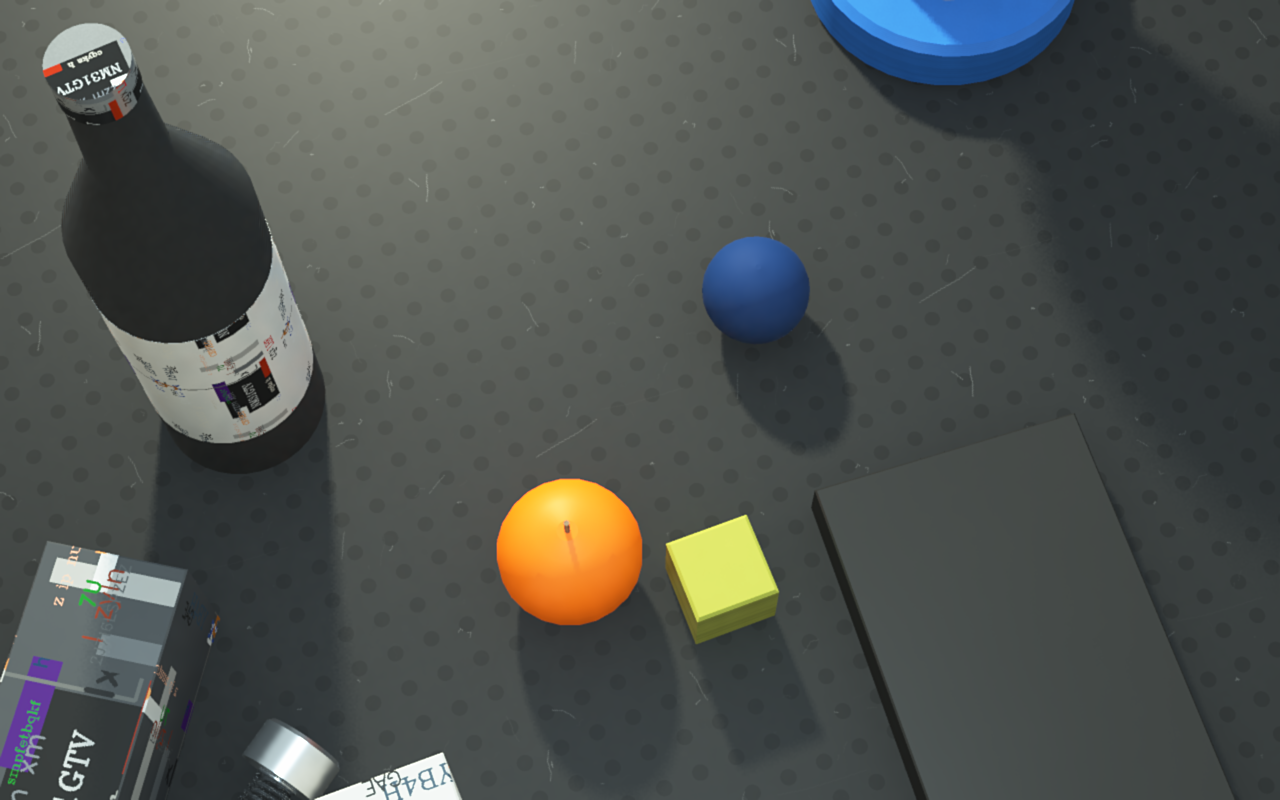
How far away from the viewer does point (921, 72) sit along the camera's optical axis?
1.06 meters

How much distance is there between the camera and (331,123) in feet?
3.49

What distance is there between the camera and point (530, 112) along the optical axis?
1066mm

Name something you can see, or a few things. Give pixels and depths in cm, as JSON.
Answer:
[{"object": "bottle", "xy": [182, 266], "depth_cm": 81.3}, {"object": "block", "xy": [721, 579], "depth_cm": 93.5}]

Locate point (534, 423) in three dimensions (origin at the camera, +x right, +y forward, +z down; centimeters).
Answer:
(-4.9, 100.4, 1.1)

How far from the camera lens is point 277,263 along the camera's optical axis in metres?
0.88

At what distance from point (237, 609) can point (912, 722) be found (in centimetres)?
30.4

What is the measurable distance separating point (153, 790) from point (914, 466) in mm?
360

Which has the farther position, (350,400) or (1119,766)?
(350,400)

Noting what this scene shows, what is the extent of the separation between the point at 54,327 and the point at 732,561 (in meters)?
0.34

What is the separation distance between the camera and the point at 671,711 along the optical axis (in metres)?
0.95

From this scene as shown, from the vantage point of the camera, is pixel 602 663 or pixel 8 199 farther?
pixel 8 199

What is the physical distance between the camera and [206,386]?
89.8 centimetres

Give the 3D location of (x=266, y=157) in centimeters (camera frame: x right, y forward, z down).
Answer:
(-18.3, 105.7, -11.9)

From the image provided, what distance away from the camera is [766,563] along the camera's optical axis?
93.9cm

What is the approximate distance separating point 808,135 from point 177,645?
39.3 cm

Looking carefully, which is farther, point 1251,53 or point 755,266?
point 1251,53

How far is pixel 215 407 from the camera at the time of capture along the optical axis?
0.92 m
